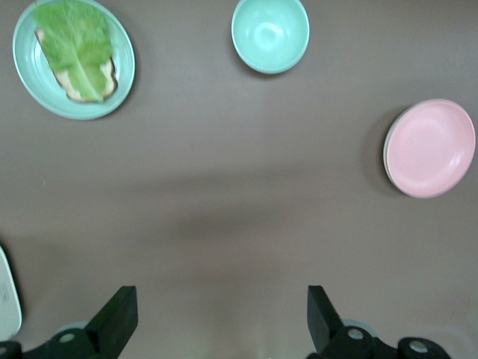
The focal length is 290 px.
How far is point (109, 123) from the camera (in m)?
0.548
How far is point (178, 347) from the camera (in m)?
0.670
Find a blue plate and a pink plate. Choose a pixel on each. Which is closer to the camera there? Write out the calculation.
Blue plate: at (269, 28), depth ≈ 52.6 cm
Pink plate: at (429, 151), depth ≈ 61.1 cm
Compare the depths: 52.6 < 61.1
Closer to the camera: blue plate
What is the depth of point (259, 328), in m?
0.678
